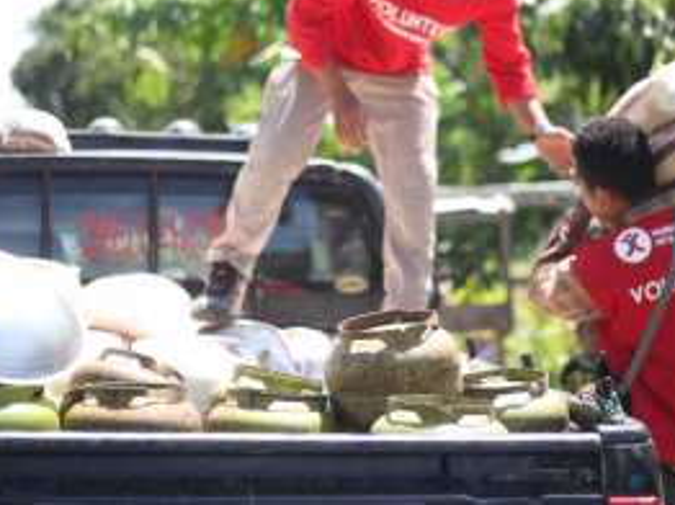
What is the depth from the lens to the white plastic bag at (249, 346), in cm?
327.0
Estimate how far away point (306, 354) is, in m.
3.457
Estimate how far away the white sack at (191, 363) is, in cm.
290.8
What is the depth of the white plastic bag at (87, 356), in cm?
300.1
